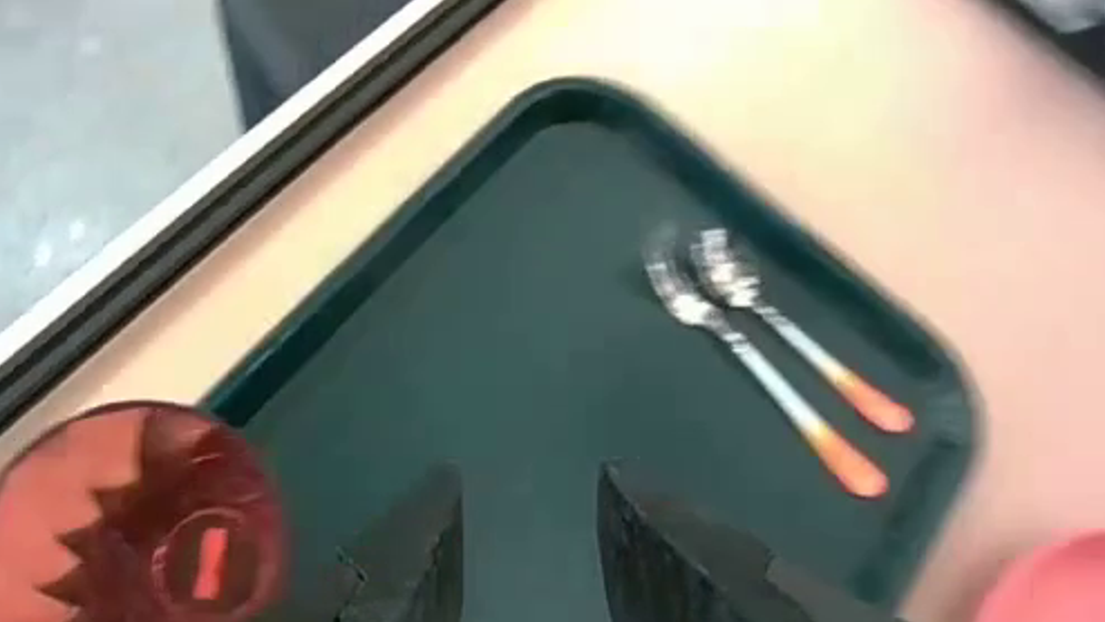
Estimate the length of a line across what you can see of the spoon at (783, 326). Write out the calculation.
True size ≈ 16.7 cm
Edges: (698, 242), (893, 433)
Size in pixels = √((893 − 698)² + (433 − 242)²) = 273 px
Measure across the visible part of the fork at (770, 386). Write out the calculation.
True size ≈ 20.5 cm
Edges: (646, 241), (866, 497)
Size in pixels = √((866 − 646)² + (497 − 241)²) = 338 px
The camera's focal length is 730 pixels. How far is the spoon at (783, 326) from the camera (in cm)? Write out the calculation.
Distance from the camera = focal length × true size ÷ size in pixels = 730 × 16.7 ÷ 273 = 44.7 cm
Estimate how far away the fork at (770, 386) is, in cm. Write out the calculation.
Distance from the camera = focal length × true size ÷ size in pixels = 730 × 20.5 ÷ 338 = 44.3 cm
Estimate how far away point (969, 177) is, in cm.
53.5
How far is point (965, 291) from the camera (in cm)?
49.9
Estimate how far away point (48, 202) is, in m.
1.38
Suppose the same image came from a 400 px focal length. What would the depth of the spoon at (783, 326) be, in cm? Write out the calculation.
Distance from the camera = focal length × true size ÷ size in pixels = 400 × 16.7 ÷ 273 = 24.5 cm
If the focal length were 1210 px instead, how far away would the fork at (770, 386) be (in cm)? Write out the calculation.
Distance from the camera = focal length × true size ÷ size in pixels = 1210 × 20.5 ÷ 338 = 73.4 cm
